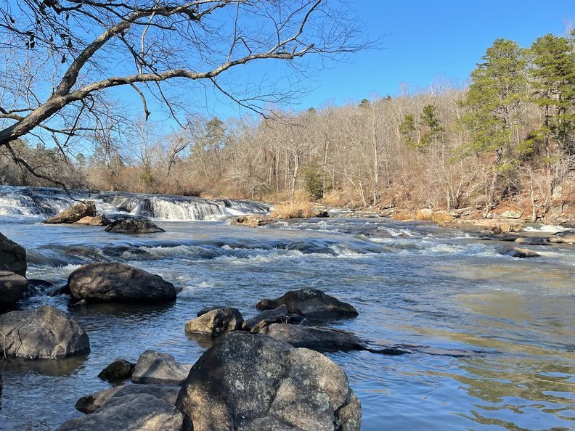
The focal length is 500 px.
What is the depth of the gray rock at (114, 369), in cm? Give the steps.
Opposite edges: (99, 372), (132, 372)
True size ≈ 32.6 cm
Size in the image = 132 - 99 = 33 px
Depth = focal length × true size / size in the image = 500 × 32.6 / 33 = 493.9 cm
